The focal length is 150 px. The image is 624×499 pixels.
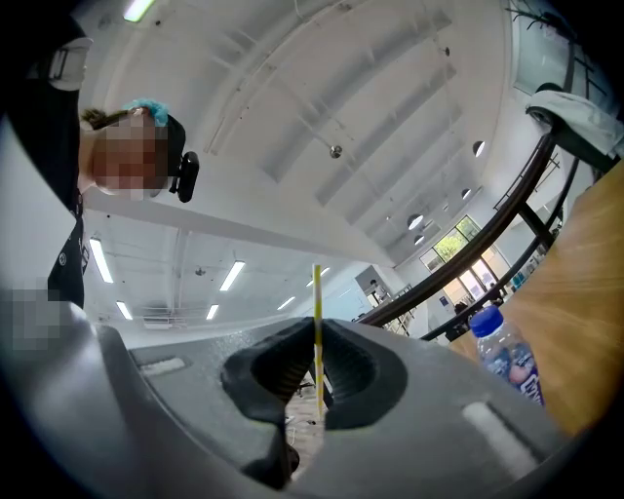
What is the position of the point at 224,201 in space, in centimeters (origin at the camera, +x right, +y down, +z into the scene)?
(-94.9, -49.1, 138.9)

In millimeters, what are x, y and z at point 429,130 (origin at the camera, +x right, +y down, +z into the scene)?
(3297, -3380, 2924)

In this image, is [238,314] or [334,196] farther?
[238,314]

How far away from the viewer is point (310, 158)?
2.817 m

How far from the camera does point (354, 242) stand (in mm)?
3852

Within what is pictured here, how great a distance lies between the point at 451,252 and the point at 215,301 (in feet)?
32.951

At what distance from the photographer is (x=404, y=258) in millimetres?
6449

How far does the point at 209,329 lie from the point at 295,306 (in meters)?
3.959

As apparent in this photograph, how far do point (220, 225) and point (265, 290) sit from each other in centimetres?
515.3

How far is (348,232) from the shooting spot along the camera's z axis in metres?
4.021

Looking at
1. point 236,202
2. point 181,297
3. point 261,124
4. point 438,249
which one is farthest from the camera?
point 438,249

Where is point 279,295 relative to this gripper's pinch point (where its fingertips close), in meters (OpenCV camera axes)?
(-1.599, 2.146, 6.369)

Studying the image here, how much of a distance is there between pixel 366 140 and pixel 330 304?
571.6cm

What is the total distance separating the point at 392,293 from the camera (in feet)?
15.321

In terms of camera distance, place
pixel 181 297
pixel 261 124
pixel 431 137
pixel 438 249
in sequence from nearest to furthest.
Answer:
1. pixel 261 124
2. pixel 431 137
3. pixel 181 297
4. pixel 438 249

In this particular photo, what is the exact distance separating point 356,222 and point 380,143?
2.553 metres

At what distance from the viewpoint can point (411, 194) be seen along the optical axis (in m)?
4.814

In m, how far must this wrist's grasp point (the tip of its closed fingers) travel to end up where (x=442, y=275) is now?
0.732

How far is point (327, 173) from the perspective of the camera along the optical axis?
129.60 inches

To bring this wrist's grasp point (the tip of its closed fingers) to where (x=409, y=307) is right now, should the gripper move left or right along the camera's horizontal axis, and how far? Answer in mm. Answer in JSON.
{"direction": "right", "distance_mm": 467}

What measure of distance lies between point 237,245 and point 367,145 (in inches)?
159.36

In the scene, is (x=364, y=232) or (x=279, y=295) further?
(x=279, y=295)

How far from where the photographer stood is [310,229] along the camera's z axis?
2.382 m

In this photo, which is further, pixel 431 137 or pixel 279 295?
pixel 279 295

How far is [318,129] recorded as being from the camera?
7.258 ft

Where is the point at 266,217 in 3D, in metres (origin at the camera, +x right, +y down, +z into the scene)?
(-0.584, -0.364, 1.738)

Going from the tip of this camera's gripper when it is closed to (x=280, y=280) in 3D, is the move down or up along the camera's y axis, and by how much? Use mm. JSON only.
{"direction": "down", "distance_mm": 1244}
